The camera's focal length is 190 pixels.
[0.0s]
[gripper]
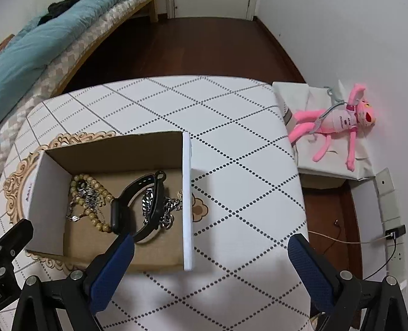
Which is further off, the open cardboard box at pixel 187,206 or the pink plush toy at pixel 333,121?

the pink plush toy

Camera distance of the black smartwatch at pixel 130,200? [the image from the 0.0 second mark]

198 millimetres

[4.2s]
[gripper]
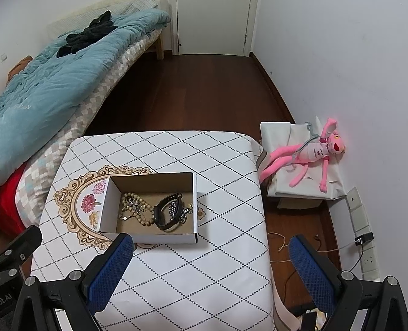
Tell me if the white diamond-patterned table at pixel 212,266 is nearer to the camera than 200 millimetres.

no

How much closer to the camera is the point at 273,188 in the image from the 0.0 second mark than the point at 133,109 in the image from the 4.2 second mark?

1097 millimetres

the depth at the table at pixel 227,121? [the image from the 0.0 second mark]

270 millimetres

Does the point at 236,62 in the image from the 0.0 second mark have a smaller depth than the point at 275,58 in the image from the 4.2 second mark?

yes

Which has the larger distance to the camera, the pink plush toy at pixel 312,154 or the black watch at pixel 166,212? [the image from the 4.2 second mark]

the pink plush toy

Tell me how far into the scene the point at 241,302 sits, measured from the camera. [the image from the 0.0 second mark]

159 millimetres

